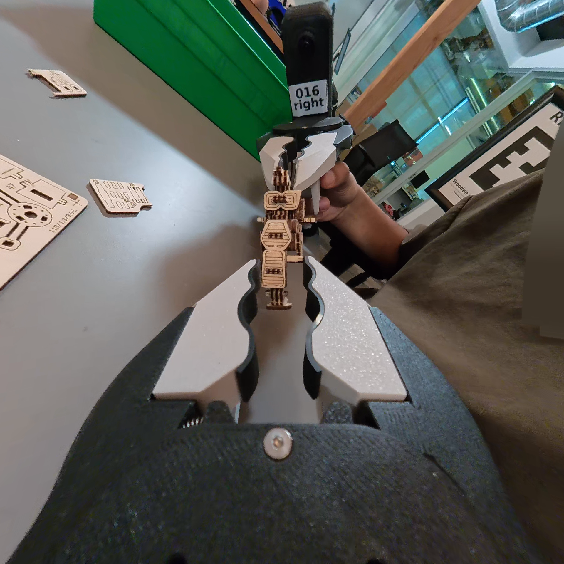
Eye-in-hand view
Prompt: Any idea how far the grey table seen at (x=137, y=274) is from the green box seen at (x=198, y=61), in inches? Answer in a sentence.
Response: The segment joining the grey table seen at (x=137, y=274) and the green box seen at (x=198, y=61) has a length of 12.0 in.

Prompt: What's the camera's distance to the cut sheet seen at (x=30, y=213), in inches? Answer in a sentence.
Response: The camera sees the cut sheet seen at (x=30, y=213) at a depth of 5.1 in.

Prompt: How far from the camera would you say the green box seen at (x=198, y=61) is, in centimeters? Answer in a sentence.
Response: The distance between the lens and the green box seen at (x=198, y=61) is 29.4 cm.

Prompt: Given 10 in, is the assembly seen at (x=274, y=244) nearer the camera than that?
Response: yes

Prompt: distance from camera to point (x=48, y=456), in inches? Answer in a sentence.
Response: Relative to the camera, point (x=48, y=456) sits at a depth of 3.6 in.

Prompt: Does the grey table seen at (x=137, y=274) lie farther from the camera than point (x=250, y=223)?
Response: no

